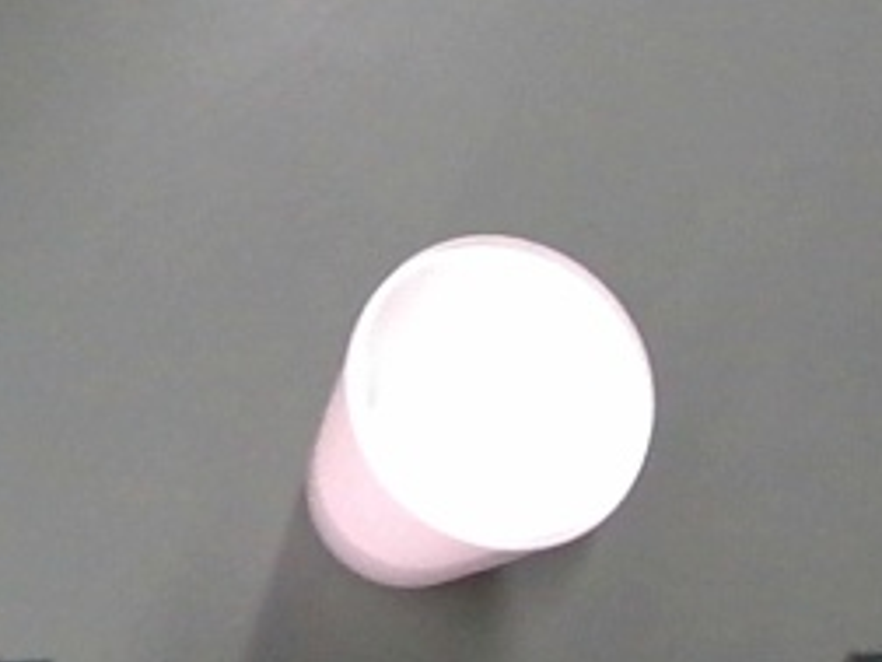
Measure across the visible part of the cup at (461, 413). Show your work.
Actual size ≈ 7.3 cm
Opposite edges: (342, 374), (634, 471)
Apparent size = √((634 - 342)² + (471 - 374)²) = 308 px
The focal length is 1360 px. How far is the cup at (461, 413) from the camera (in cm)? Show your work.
Depth = focal length · actual size / apparent size = 1360 · 7.3 / 308 = 32.2 cm
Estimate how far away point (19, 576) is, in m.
0.331
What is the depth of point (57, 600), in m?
0.332
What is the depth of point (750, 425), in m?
0.438
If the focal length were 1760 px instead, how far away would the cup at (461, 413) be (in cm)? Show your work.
Depth = focal length · actual size / apparent size = 1760 · 7.3 / 308 = 41.7 cm
